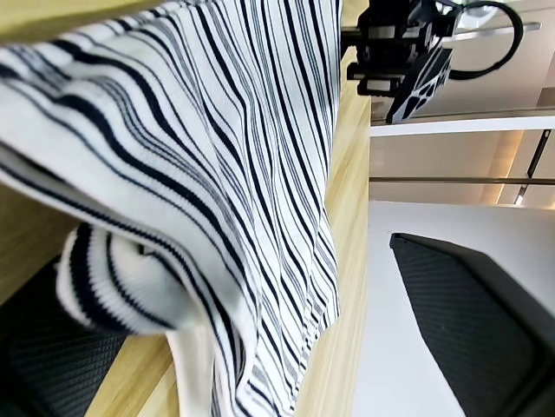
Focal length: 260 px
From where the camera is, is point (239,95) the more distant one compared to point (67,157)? yep
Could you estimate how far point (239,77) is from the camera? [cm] 12.3 centimetres
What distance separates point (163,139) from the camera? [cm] 7.9 centimetres
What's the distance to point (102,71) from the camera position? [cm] 7.1 centimetres
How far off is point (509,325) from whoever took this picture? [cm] 5.0 centimetres
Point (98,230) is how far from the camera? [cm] 6.4 centimetres
